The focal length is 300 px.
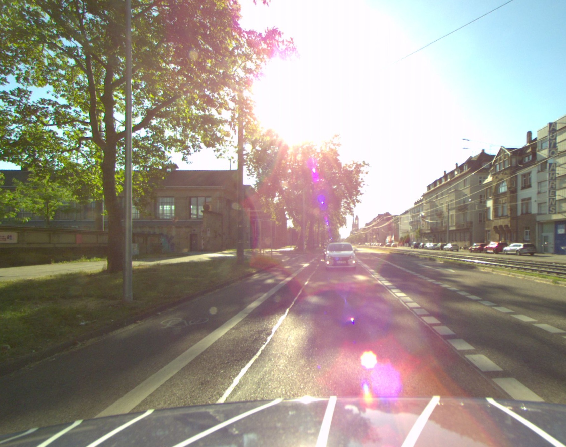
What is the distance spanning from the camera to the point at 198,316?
7.27m

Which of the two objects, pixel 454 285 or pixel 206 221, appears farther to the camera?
pixel 206 221

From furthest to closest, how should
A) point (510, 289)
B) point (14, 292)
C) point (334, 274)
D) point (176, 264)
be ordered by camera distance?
point (176, 264)
point (334, 274)
point (14, 292)
point (510, 289)

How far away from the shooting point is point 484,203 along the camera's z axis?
2136 inches

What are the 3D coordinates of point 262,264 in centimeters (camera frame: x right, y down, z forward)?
(-109, 254, 1910)

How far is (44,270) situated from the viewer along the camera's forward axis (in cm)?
1480

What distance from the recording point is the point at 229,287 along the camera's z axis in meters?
11.4

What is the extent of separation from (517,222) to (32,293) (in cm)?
5014

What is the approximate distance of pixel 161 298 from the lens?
8604 millimetres

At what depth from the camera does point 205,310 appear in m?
7.90

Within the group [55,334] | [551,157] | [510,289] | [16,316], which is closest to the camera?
[55,334]

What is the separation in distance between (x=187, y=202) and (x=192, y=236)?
20.8 ft

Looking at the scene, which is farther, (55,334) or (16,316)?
(16,316)

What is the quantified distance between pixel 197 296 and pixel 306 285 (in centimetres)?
412

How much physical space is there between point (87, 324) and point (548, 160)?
1896 inches

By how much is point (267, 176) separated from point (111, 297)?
112 feet

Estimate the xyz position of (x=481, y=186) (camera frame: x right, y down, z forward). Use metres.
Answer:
(39.00, -7.42, 54.50)

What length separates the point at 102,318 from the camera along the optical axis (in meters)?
6.71

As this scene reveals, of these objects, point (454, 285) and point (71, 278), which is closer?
point (454, 285)

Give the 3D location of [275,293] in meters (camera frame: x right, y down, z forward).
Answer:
(-0.16, 2.26, 9.74)

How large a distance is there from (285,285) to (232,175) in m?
33.7

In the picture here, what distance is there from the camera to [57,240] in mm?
17854

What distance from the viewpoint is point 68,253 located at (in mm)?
18296
